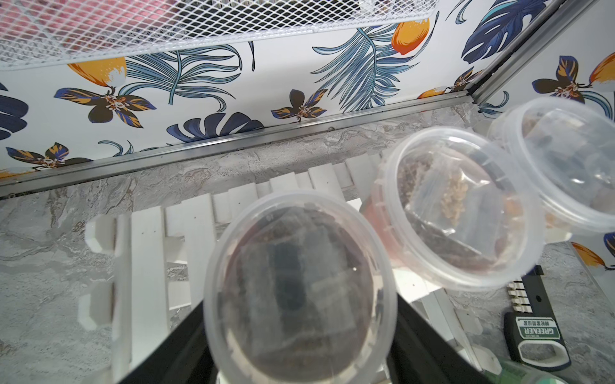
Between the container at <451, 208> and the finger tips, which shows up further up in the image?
the container at <451, 208>
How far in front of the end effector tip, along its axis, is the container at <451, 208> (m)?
0.018
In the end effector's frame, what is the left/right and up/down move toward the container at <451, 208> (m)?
0.066 right, 0.034 up
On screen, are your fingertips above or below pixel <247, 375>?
above
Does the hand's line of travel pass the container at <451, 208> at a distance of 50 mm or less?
no
